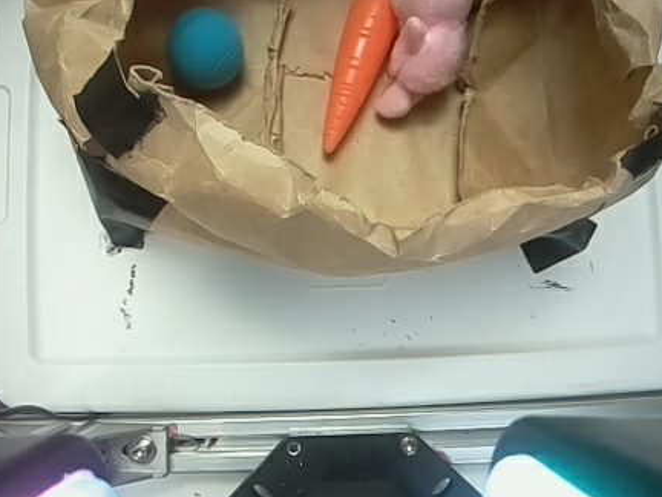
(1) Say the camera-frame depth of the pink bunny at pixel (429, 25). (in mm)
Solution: Roughly 246mm.
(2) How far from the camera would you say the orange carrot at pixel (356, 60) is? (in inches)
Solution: Roughly 10.6in.
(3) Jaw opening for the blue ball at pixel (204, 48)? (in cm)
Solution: Roughly 3.9cm.
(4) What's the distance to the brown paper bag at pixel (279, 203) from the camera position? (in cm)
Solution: Roughly 16.3cm.
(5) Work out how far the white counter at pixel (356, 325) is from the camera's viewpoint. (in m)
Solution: Roughly 0.279m.
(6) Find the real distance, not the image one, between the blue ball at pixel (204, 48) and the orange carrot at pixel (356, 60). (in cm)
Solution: Roughly 8.1cm.
